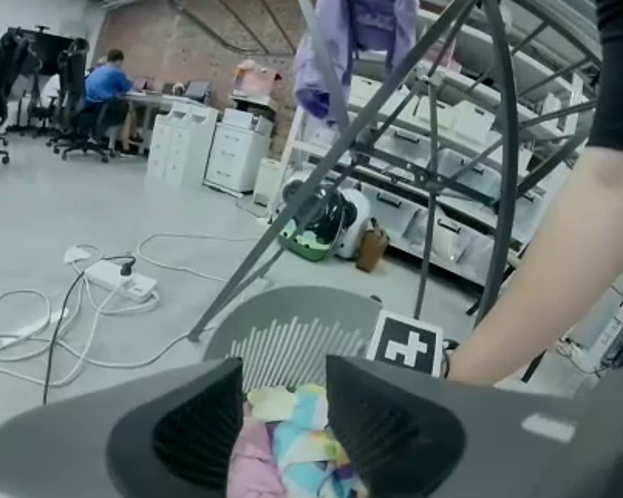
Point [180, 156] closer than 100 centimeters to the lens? No.
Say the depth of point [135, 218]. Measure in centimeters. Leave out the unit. 96.4
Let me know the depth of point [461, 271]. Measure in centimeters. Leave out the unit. 159.9
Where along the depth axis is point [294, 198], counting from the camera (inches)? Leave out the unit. 14.6
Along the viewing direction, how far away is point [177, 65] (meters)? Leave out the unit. 2.223
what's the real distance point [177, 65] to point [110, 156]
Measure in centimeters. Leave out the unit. 147.9
